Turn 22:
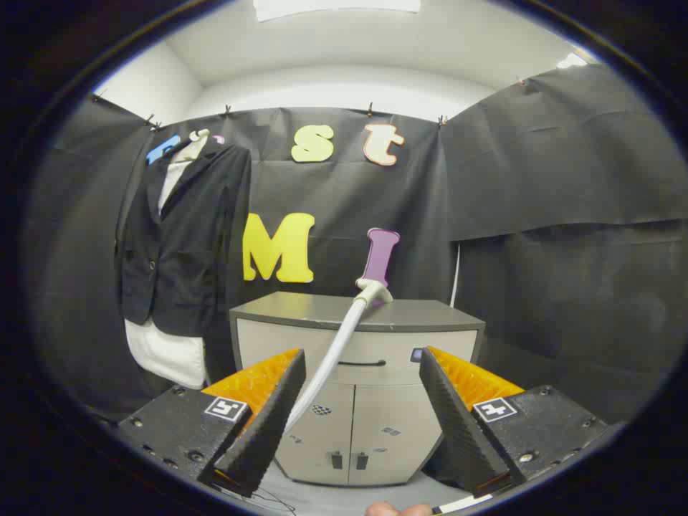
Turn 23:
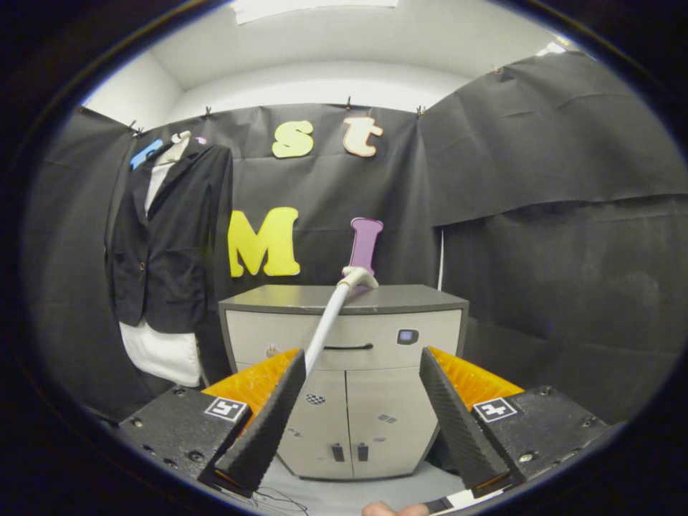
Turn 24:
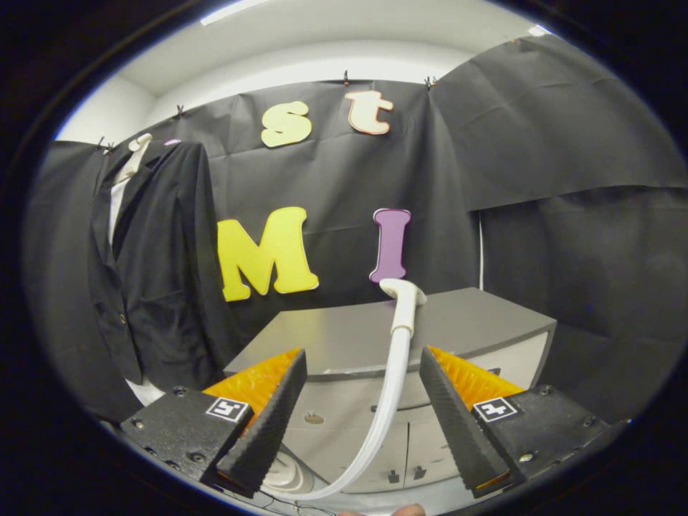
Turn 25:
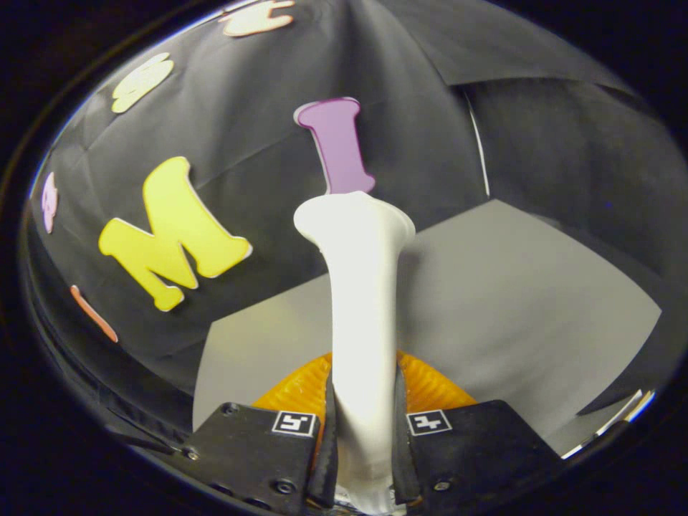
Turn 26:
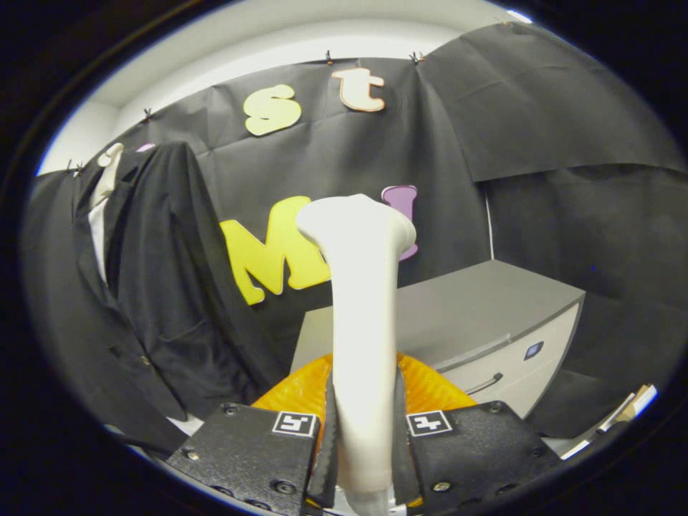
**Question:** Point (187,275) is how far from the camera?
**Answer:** 28.5 cm

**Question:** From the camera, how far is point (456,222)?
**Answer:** 78.8 cm

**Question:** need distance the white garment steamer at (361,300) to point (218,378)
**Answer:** 32.9 cm

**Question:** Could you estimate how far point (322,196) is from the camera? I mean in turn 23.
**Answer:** 95.2 cm

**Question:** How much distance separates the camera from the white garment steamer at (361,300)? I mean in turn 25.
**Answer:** 12.3 cm

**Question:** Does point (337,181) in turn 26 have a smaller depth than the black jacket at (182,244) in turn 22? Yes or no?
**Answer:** no

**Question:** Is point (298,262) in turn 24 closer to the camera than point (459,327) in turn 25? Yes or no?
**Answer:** no

